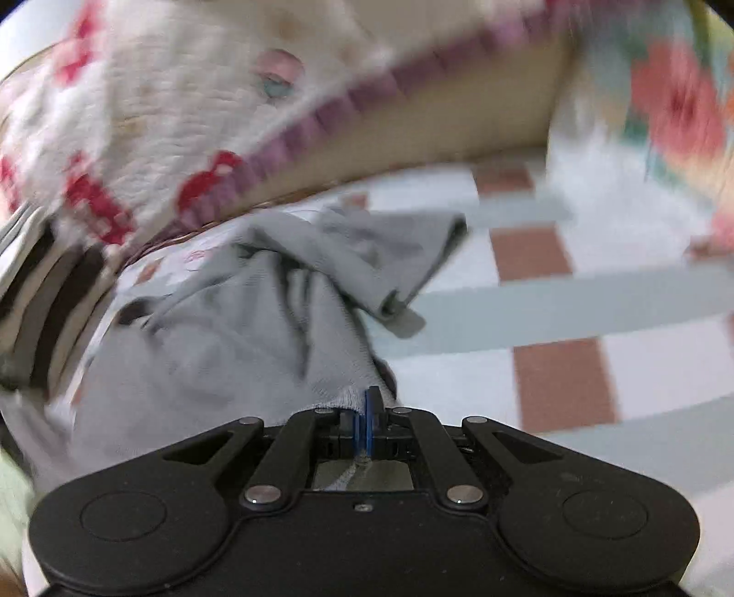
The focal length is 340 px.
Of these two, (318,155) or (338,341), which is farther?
(318,155)

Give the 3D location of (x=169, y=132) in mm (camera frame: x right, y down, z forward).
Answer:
(-307, -298, 421)

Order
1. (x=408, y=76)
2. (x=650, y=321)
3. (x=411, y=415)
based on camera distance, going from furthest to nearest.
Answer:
(x=408, y=76)
(x=650, y=321)
(x=411, y=415)

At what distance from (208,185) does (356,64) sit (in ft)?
1.02

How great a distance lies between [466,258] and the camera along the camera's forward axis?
30.4 centimetres

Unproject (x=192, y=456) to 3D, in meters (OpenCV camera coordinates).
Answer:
(-0.040, 0.032, 0.070)

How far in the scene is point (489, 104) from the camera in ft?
1.13

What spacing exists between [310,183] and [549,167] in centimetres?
33.3

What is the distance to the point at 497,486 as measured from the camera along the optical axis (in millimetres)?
63

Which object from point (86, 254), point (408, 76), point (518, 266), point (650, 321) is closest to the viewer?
point (650, 321)

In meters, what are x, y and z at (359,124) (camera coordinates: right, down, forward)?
(-0.004, -0.250, 0.387)

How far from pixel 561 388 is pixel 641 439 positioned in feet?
0.23

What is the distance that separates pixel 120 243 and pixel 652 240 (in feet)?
2.99

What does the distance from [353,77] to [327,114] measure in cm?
6.2

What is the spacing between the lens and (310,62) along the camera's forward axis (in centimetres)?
33.5

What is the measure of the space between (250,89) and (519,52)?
13.43 inches

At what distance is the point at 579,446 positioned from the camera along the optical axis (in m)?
0.17

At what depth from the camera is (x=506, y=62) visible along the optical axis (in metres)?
0.29

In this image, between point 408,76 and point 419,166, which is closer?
point 408,76

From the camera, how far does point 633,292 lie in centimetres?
21.3

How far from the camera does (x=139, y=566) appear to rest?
33 mm

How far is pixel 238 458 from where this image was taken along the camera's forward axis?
7.0cm

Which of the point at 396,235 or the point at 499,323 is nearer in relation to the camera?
the point at 499,323
